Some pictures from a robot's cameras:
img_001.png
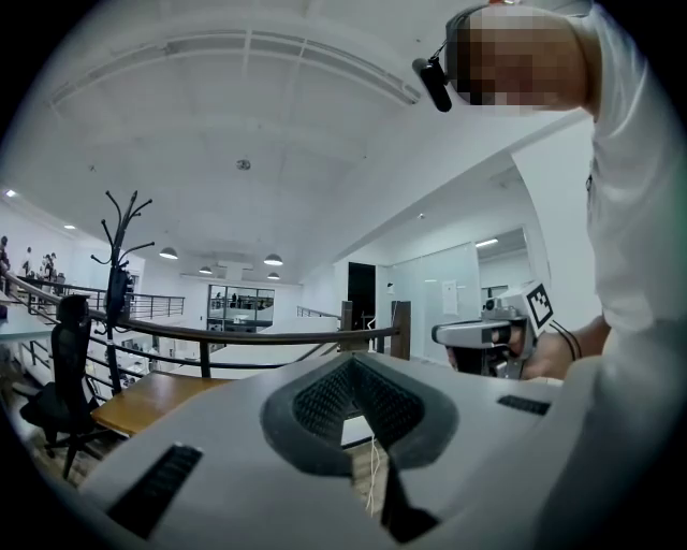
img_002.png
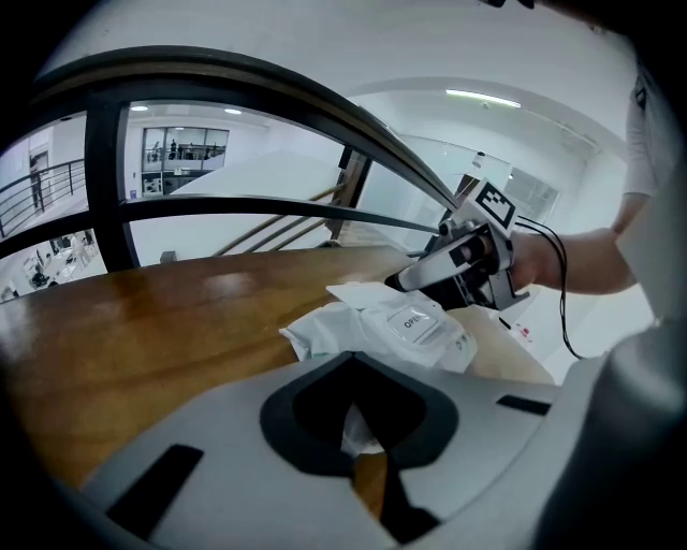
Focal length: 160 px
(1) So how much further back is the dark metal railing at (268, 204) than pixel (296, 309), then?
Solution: 0.11 meters.
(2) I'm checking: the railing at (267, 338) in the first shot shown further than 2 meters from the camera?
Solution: No.
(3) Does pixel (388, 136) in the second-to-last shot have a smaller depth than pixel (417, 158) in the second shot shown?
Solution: No.
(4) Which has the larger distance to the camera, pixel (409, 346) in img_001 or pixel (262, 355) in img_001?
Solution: Pixel (262, 355) in img_001.
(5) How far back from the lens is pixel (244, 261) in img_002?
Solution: 0.20 meters.
